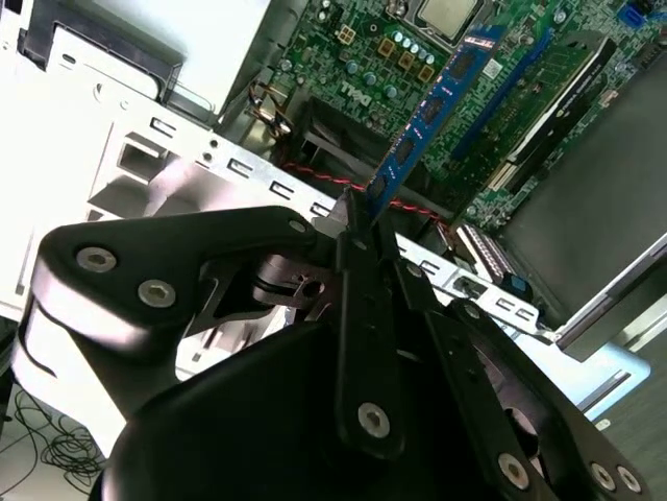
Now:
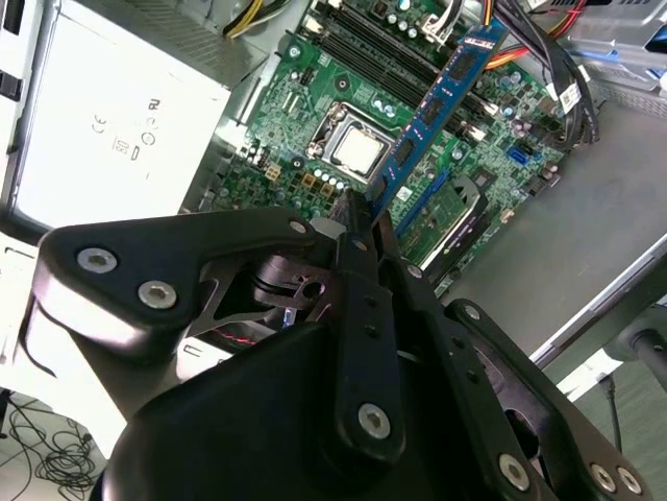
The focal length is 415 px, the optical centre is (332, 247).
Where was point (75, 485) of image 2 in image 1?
[81, 471]
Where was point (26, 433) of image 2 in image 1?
[32, 416]
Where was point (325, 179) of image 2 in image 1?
[407, 45]
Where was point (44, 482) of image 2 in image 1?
[49, 468]
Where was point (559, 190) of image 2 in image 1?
out of view
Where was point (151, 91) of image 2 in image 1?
out of view
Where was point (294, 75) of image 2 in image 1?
out of view
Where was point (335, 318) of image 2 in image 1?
on the gripper
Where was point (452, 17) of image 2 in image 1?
out of view
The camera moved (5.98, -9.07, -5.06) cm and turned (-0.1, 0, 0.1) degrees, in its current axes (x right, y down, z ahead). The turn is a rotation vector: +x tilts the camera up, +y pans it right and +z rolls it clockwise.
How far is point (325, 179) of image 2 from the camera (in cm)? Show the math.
Match in image 1: (407, 45)
Lens distortion: small
With the camera's turn undone = (407, 45) rotated by (0.1, 0, -0.1) degrees = (407, 44)
Disparity in y = 44 − 179 = -135 px
Pixels from centre = 44 − 247 = -203 px
Depth = (focal length × move down − pixels from centre × move ahead) ÷ disparity = (415 × (-9.07) − (-203) × (-5.06)) ÷ (-135) = (-3764.05 − 1027.18) ÷ (-135) = -4791.23 ÷ (-135) = 35.5 cm
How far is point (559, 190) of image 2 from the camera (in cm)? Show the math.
Match in image 1: out of view, so can't triangulate
Depth ≈ 34.1 cm
